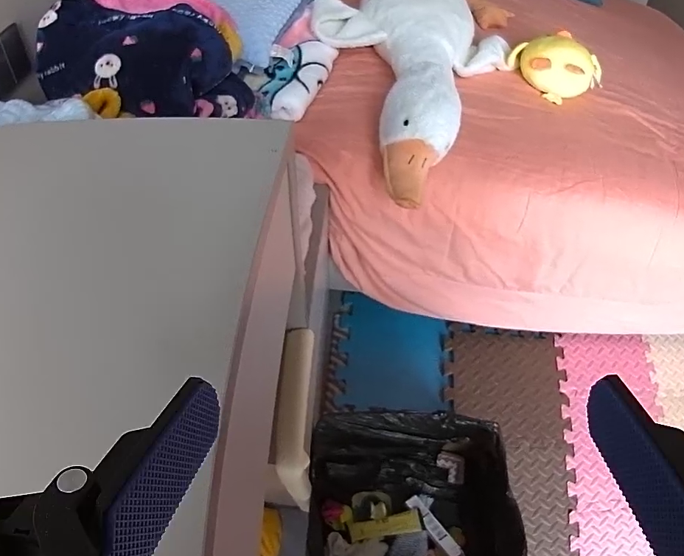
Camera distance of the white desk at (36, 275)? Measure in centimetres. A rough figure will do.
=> The distance from the camera to the white desk at (36, 275) is 26 centimetres.
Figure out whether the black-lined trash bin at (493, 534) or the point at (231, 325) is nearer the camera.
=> For the point at (231, 325) versus the black-lined trash bin at (493, 534), closer to the camera is the point at (231, 325).
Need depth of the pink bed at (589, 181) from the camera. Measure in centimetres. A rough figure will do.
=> The estimated depth of the pink bed at (589, 181) from the camera is 76 centimetres.
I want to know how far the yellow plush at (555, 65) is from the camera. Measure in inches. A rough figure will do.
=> The camera is separated from the yellow plush at (555, 65) by 34 inches.
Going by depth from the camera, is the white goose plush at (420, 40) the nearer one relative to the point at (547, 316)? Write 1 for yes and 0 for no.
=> 1
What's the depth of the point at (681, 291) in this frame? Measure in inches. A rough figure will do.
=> The estimated depth of the point at (681, 291) from the camera is 34 inches.
